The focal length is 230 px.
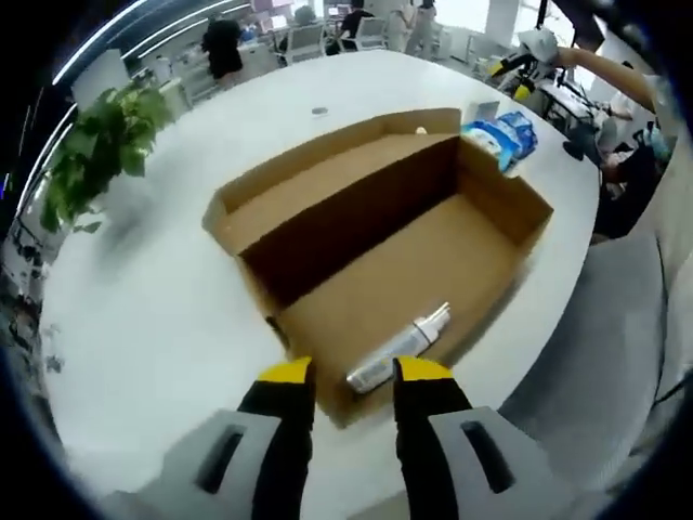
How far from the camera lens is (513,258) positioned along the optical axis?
25.2cm

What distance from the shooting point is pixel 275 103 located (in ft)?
1.61

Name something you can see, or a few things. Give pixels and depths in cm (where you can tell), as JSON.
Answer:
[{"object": "white table", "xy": [152, 314]}, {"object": "shoe box", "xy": [325, 217], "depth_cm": 20.7}, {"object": "small silver bottle", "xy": [399, 346], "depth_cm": 18.8}, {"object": "green plant", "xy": [92, 146]}]

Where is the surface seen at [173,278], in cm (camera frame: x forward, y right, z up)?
(25.9, -26.7, -3.1)

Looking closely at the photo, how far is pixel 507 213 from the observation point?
247mm

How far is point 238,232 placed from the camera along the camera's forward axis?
0.668ft

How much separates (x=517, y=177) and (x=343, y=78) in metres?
0.63

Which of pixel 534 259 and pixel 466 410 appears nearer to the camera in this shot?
pixel 466 410

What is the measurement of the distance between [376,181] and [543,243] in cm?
27.6

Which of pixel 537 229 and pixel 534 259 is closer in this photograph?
pixel 537 229

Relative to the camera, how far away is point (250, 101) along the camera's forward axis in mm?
527

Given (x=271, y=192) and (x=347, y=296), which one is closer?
(x=347, y=296)

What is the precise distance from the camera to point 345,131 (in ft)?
1.06

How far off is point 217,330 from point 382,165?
26.1 cm

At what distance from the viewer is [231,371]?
0.670 ft

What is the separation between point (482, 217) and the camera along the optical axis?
284 mm

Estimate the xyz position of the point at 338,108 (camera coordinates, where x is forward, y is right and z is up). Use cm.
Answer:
(44.2, -3.8, 33.9)

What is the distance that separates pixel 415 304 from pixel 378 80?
0.66 metres
